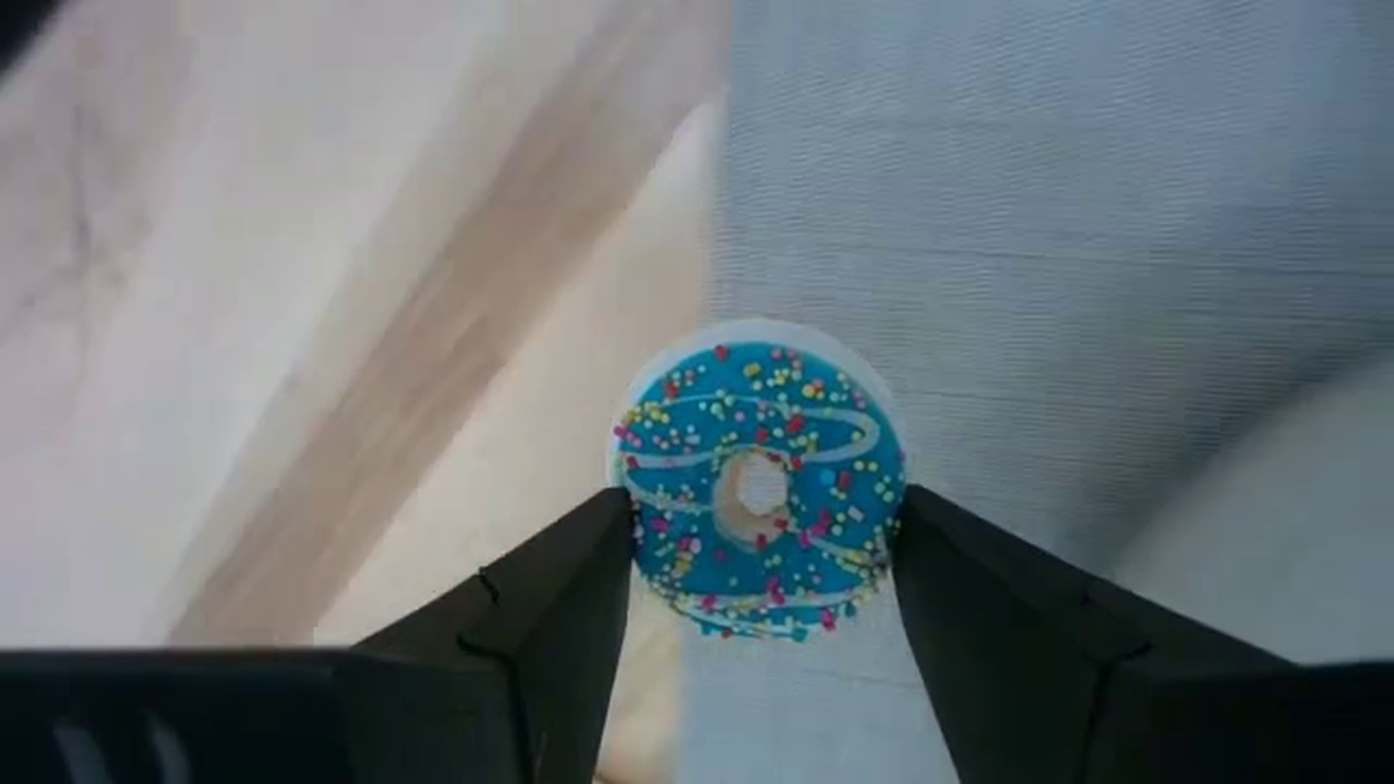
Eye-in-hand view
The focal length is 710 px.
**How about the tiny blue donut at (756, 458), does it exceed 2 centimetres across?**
yes

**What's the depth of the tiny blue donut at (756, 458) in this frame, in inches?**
It's roughly 4.0 inches from the lens.

